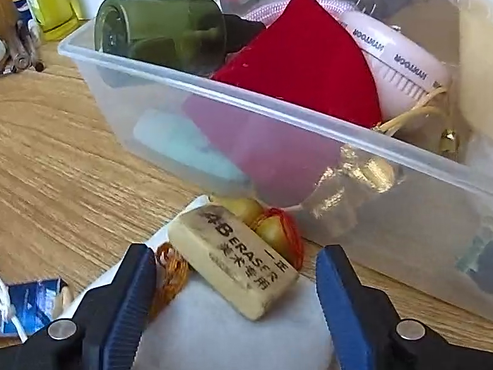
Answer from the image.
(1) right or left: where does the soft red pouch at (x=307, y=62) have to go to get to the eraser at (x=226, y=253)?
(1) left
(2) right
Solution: 1
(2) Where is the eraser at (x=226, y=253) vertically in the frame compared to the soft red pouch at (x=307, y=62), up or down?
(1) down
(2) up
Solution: 1
